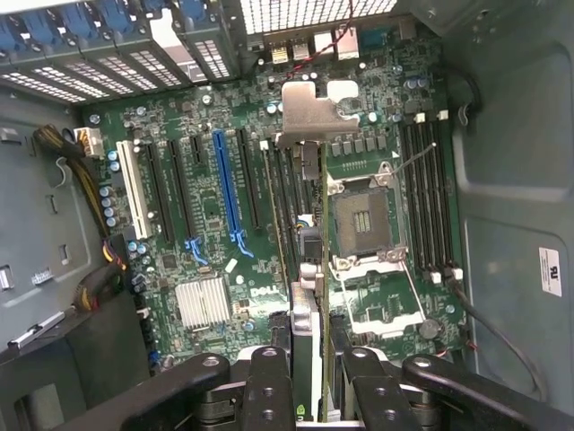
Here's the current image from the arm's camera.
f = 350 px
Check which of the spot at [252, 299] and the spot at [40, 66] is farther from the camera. the spot at [252, 299]
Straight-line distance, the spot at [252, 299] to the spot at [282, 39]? 22.8 centimetres
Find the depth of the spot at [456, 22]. 24.0 centimetres
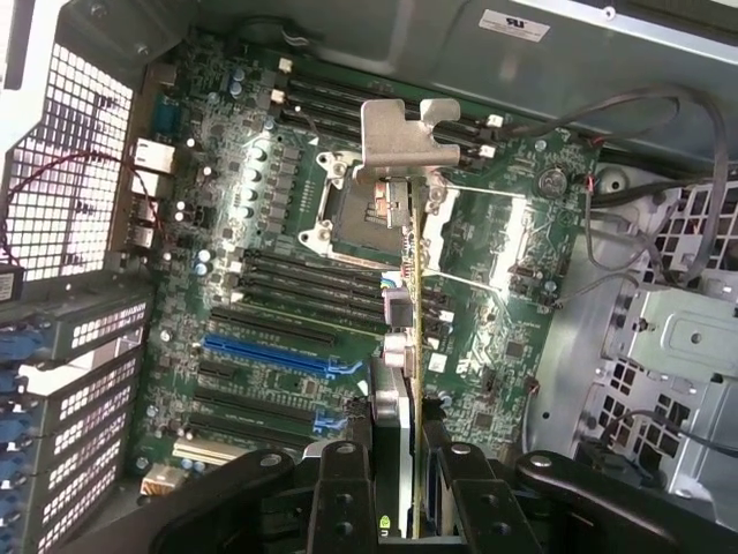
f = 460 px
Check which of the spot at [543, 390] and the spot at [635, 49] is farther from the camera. the spot at [543, 390]
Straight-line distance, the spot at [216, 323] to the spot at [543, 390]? 25.5 centimetres
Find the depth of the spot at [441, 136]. 31.2 centimetres
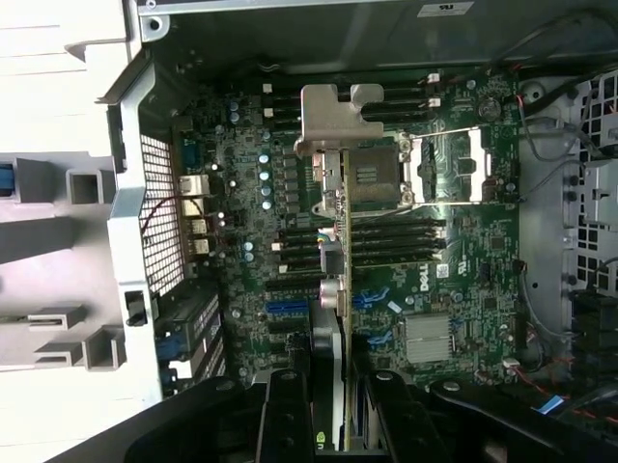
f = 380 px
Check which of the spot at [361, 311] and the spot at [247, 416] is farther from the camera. the spot at [361, 311]
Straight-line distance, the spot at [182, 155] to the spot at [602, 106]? 36.9 centimetres
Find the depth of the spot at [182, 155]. 32.8 centimetres
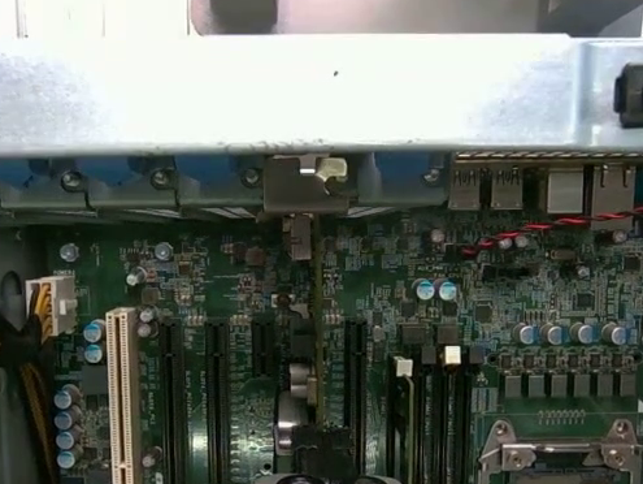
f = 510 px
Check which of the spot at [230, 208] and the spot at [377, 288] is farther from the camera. the spot at [377, 288]
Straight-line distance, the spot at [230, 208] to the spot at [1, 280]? 11.9 centimetres
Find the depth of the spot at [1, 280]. 19.3 centimetres
